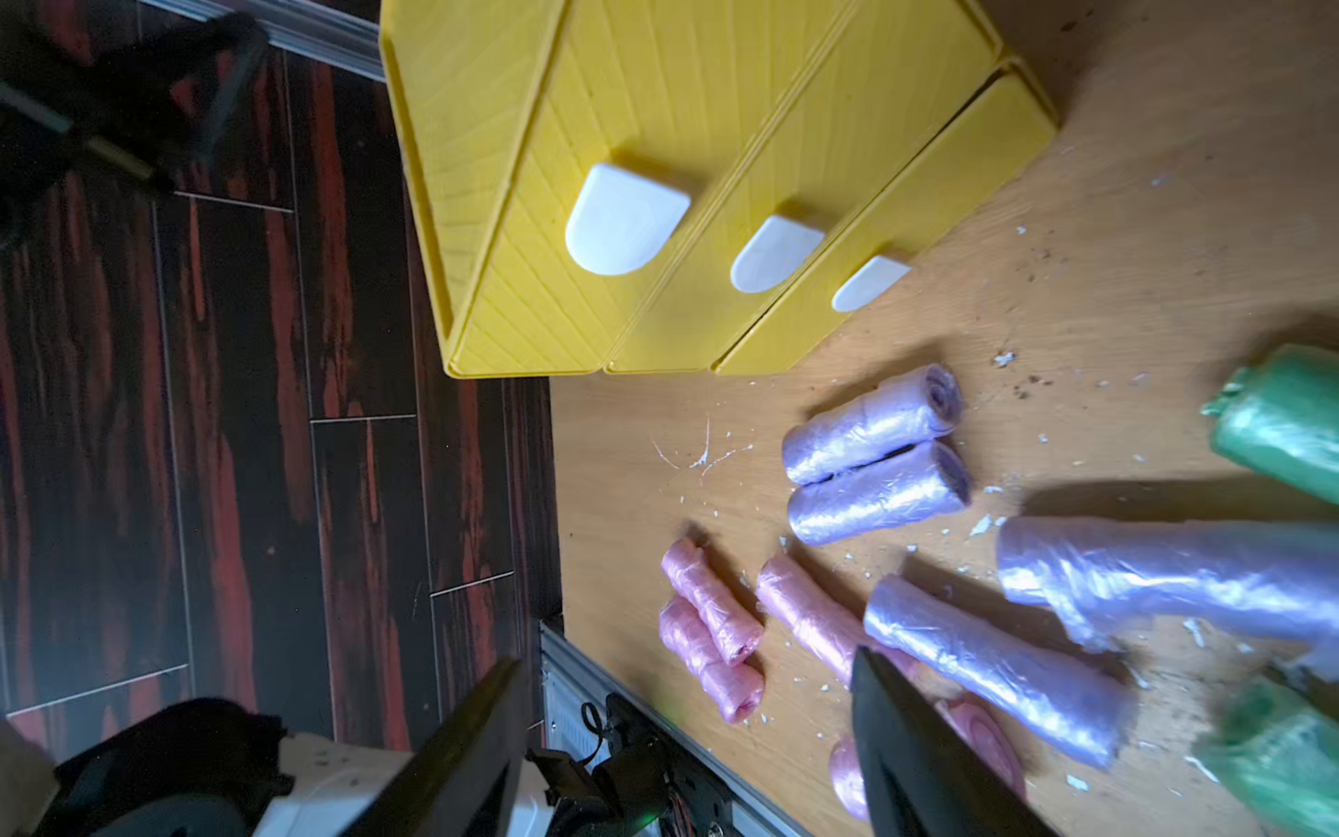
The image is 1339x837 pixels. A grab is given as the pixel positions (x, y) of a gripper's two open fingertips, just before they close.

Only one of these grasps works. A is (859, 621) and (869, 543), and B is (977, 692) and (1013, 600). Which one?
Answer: B

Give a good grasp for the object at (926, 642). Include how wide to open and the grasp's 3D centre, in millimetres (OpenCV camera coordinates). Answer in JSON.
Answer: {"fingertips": [[1010, 724], [1034, 597]], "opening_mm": 64, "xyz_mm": [166, 112, 227]}

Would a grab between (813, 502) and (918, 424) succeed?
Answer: No

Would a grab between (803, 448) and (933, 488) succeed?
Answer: No

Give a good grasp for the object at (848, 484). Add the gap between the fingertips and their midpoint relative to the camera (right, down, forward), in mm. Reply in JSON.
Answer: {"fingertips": [[851, 386], [906, 542]], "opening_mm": 90, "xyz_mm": [118, 26, 278]}

